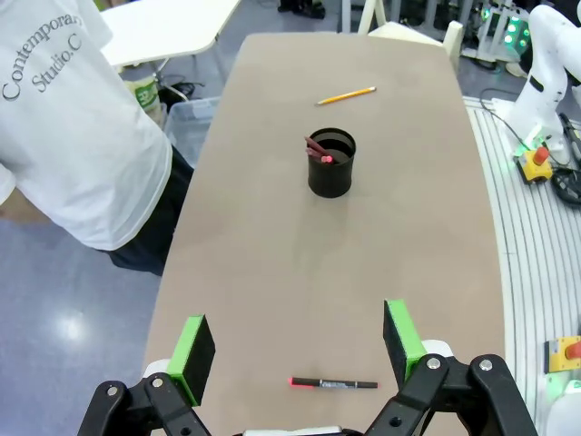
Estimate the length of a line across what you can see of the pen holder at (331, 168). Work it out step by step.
Actual span ~ 12.5 cm
Edge pixels: (325, 197), (335, 128)
Apparent span = sqrt((335 - 325)**2 + (197 - 128)**2) = 70 px
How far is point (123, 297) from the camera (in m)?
1.51
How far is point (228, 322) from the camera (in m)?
0.51
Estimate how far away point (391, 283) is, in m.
0.52
